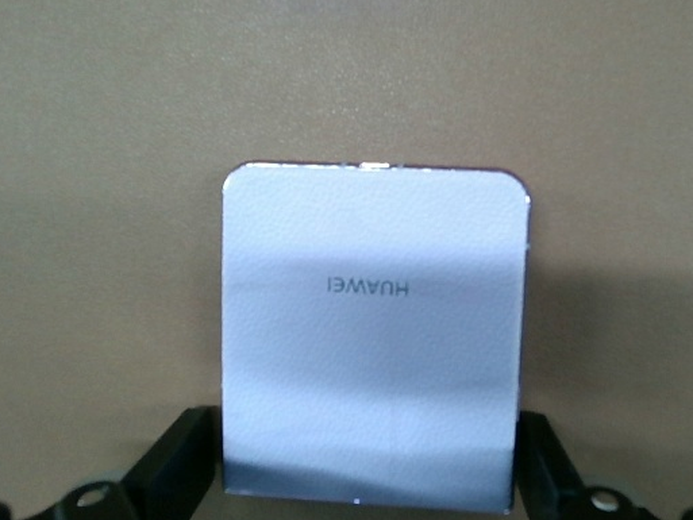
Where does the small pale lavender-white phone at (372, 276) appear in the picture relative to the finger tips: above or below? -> above
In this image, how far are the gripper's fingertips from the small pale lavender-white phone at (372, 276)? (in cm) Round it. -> 6 centimetres
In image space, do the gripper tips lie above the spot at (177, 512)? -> yes
